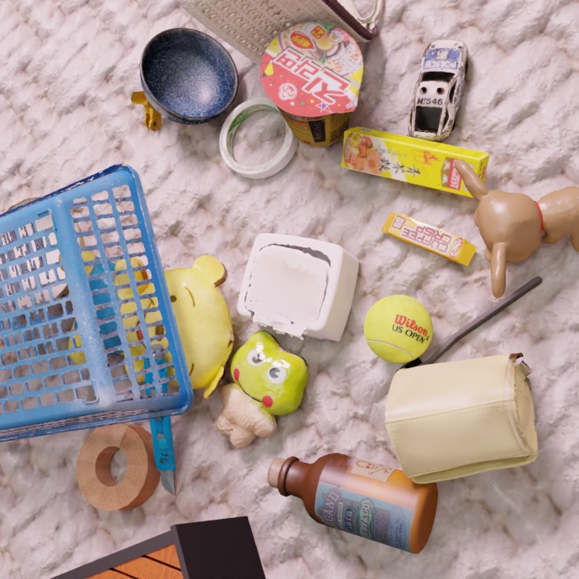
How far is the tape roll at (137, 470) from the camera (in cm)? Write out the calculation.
Edge pixels: (118, 424), (117, 510)
Actual size across the view ≈ 9.5 cm
Apparent size = √((118 − 117)² + (510 − 424)²) = 86 px
Focal length ≈ 760 px
Distance = focal length × actual size ÷ apparent size = 760 × 9.5 ÷ 86 = 84.0 cm
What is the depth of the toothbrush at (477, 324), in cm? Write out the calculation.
Edge pixels: (407, 368), (541, 277)
Actual size across the view ≈ 15.5 cm
Apparent size = √((541 − 407)² + (368 − 277)²) = 162 px
Distance = focal length × actual size ÷ apparent size = 760 × 15.5 ÷ 162 = 72.7 cm
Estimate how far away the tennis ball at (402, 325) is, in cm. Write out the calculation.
Edge pixels: (363, 330), (433, 330)
Actual size across the view ≈ 6.6 cm
Apparent size = 433 − 363 = 70 px
Distance = focal length × actual size ÷ apparent size = 760 × 6.6 ÷ 70 = 71.7 cm
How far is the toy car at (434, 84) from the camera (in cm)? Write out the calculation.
Edge pixels: (450, 39), (427, 140)
Actual size across the view ≈ 10.6 cm
Apparent size = √((450 − 427)² + (140 − 39)²) = 104 px
Distance = focal length × actual size ÷ apparent size = 760 × 10.6 ÷ 104 = 77.5 cm
